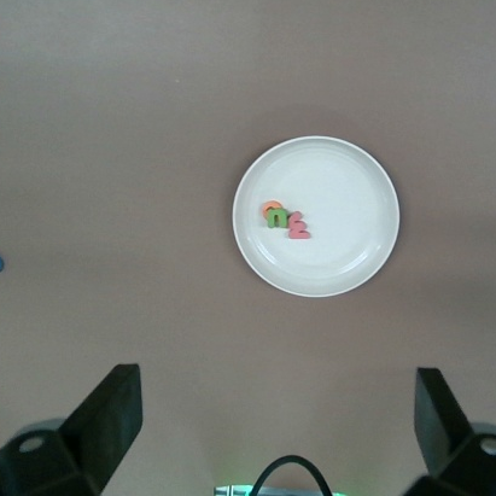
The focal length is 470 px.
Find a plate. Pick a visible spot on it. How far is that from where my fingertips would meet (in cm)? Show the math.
Where the fingertips would meet: at (282, 378), depth ≈ 16.4 cm
Plate: at (322, 176), depth ≈ 56.6 cm
Forward = object depth - fingertip depth = 56.6 - 16.4 = 40.2 cm
Right of the fingertips ≈ 2.2 cm
Down from the fingertips ≈ -9.8 cm
Straight-line distance = √(forward² + right² + down²) = √(40.2² + 2.2² + (-9.8)²) = 41.4 cm
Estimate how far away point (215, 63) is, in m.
0.54
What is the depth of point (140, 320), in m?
0.62
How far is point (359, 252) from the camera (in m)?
0.58
